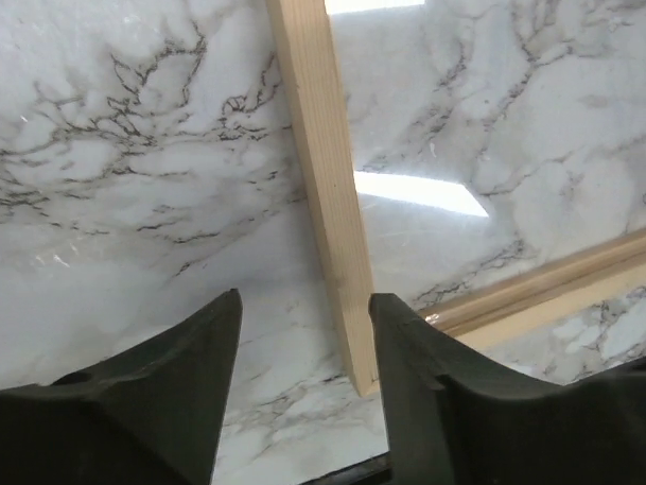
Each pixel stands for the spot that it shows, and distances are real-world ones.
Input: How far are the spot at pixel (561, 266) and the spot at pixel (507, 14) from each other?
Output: 135mm
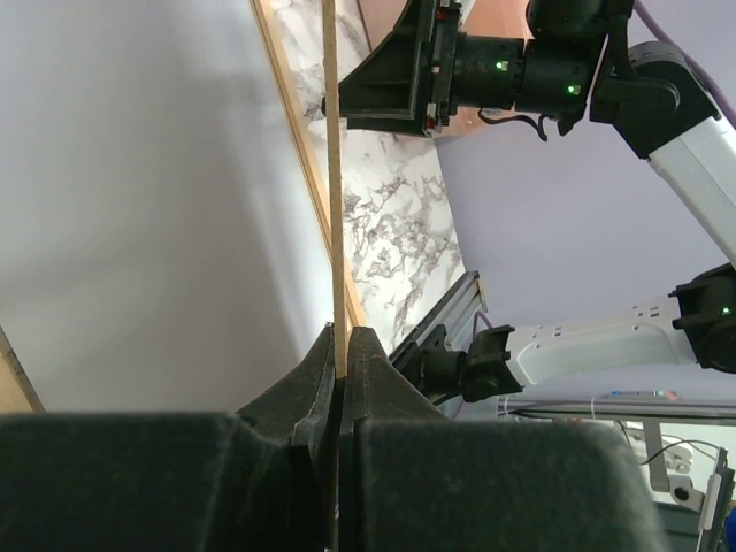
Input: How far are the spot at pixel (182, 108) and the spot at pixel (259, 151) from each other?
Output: 85mm
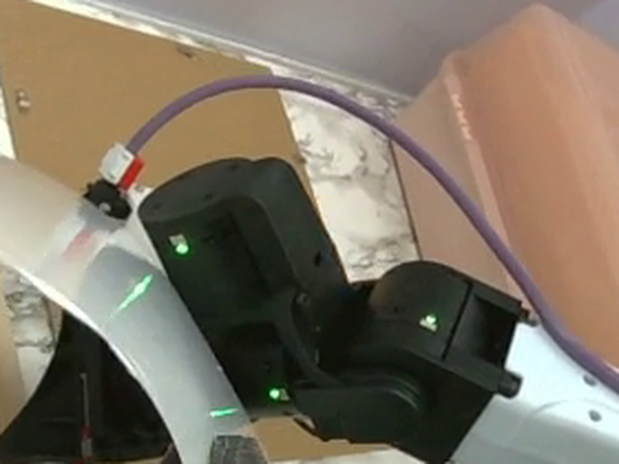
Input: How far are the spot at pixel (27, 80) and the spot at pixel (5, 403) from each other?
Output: 273mm
